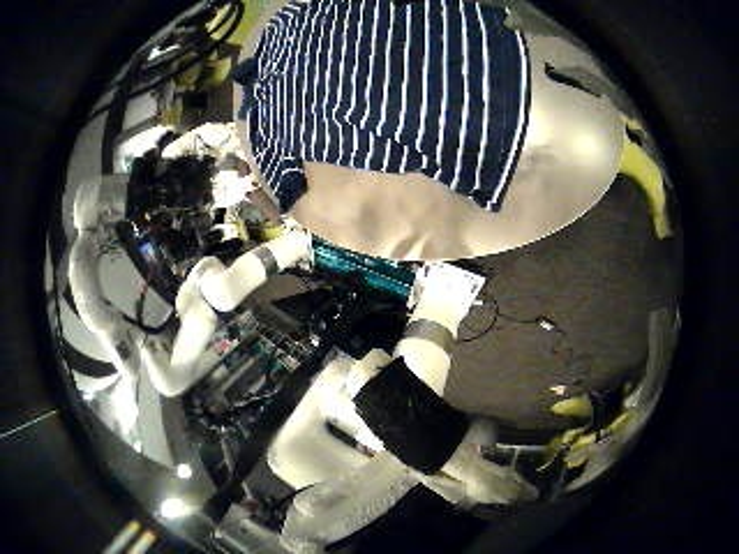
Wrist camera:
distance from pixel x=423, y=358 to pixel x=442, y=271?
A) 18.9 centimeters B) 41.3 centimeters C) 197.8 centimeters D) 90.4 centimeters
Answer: A
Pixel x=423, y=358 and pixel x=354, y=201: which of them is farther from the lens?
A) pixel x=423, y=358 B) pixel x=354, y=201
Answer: B
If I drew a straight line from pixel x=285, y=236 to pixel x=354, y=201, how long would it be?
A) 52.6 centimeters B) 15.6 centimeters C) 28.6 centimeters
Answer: C
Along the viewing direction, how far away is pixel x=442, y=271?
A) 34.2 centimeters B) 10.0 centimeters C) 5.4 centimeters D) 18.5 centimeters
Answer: A
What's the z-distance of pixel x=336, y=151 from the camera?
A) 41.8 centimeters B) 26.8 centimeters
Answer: B
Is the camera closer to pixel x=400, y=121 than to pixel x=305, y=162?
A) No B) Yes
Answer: B
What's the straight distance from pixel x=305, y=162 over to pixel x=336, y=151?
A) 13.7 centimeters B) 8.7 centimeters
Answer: B
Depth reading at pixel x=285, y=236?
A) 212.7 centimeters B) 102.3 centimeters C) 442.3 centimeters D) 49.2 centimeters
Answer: D
